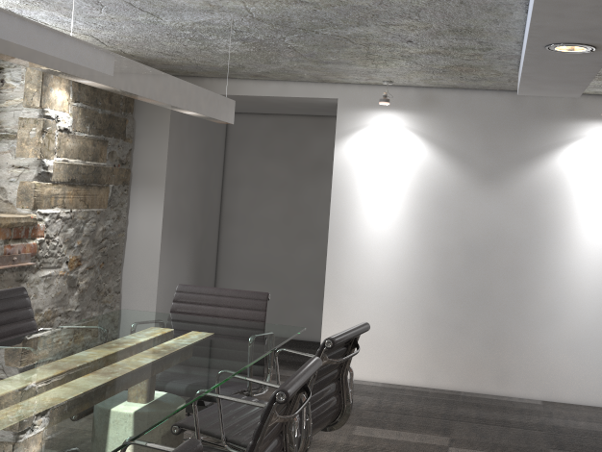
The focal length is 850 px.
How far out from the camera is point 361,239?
621 cm

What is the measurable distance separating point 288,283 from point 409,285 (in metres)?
1.85

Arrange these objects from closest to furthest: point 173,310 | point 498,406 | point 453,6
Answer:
point 453,6
point 173,310
point 498,406

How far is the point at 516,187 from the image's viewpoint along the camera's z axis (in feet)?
19.5

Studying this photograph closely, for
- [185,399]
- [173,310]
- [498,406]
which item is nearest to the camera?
[185,399]

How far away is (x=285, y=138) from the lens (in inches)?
304

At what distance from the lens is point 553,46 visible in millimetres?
3466

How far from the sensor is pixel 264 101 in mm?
6731

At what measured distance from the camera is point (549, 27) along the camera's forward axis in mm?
3122

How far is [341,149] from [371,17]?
7.91 ft

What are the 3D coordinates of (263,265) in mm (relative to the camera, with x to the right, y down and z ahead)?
(-333, 359, 7801)

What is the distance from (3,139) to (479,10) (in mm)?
3182

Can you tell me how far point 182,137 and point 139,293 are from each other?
4.16ft

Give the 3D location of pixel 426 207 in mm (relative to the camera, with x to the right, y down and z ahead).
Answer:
(903, -135, 6100)

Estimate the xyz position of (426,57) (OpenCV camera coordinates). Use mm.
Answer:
(717, -963, 4797)

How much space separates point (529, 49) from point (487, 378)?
306 centimetres

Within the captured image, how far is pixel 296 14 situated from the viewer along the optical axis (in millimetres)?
3914

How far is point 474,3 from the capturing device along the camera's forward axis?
3.41 metres

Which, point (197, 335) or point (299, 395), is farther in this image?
point (197, 335)

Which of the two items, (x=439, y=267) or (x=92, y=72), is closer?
(x=92, y=72)

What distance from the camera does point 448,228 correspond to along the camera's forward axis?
19.9 feet

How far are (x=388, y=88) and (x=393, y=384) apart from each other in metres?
2.13
